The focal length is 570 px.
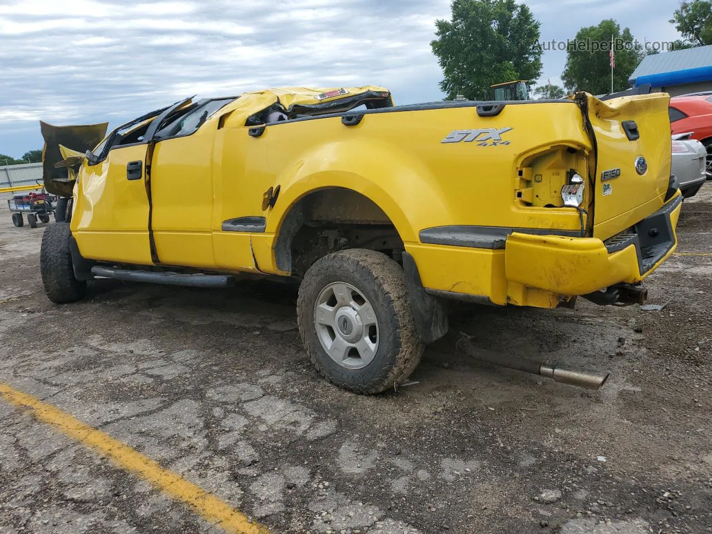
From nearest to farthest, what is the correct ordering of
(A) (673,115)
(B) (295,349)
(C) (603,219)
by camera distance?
(C) (603,219) < (B) (295,349) < (A) (673,115)

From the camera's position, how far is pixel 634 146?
3027mm

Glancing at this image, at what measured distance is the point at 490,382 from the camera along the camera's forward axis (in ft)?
11.3

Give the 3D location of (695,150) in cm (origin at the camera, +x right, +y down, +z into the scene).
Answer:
(430, -148, 726)

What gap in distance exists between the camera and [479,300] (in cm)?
278

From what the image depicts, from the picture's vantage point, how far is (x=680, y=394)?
10.2ft

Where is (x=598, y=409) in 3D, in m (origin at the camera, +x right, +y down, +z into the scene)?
(1.28, 0.75, 3.02)

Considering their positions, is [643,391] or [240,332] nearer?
[643,391]

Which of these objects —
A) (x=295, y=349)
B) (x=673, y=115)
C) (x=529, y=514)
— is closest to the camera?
(x=529, y=514)

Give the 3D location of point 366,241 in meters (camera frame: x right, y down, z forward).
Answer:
(0.07, -0.17, 3.72)

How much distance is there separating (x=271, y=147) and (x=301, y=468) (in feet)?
6.38

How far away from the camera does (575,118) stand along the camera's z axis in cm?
256

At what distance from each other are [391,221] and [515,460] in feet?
4.28

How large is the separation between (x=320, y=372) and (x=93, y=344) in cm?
216

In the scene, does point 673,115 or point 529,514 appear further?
point 673,115

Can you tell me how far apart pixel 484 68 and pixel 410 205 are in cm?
4095

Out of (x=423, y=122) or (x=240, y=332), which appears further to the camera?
(x=240, y=332)

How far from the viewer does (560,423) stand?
2902 mm

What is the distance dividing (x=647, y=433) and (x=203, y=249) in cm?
300

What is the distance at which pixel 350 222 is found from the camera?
140 inches

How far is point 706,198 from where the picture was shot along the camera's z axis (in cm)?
981

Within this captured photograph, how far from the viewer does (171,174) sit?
426cm

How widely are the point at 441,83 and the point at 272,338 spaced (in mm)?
40653
